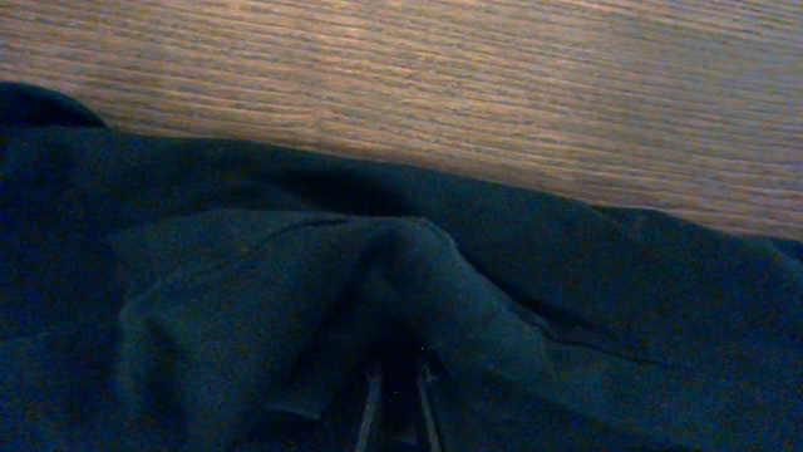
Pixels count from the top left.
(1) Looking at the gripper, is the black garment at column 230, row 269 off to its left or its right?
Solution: left
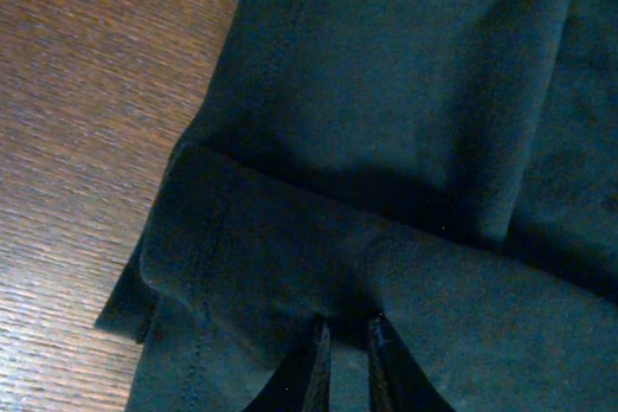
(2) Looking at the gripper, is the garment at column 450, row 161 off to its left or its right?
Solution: right
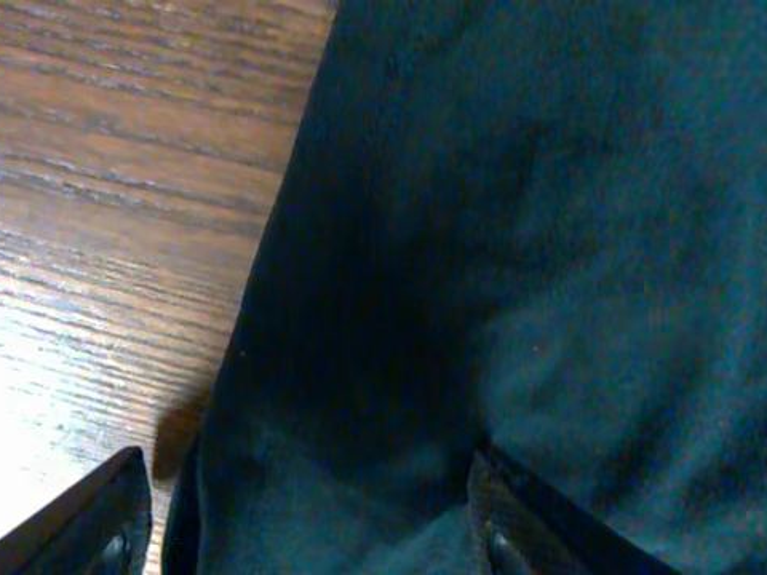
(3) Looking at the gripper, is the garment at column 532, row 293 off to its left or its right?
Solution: right
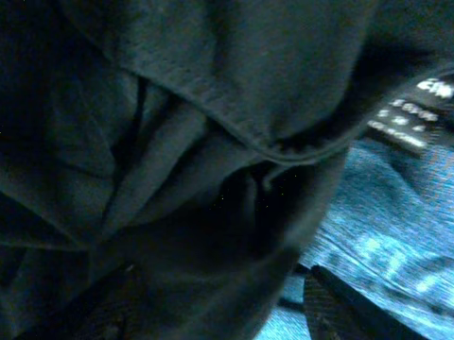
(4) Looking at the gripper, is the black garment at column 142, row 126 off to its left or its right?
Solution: left
